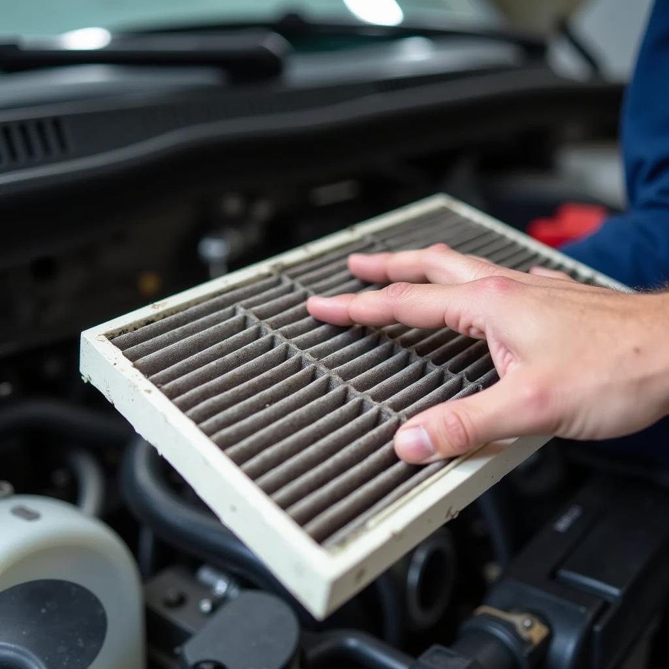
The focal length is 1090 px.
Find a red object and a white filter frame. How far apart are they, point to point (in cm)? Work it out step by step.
Red object: pixel (567, 223), depth ≈ 89.5 cm
White filter frame: pixel (257, 507), depth ≈ 46.2 cm
Gap in the image plane ≈ 27.8 cm
Depth gap = 89.5 - 46.2 = 43.3 cm
Total distance = sqrt(gap in the image plane^2 + depth gap^2) = sqrt(27.8^2 + 43.3^2) = 51.5 cm
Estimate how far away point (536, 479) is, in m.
0.730
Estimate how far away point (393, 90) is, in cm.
86.1
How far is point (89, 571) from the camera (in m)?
0.541
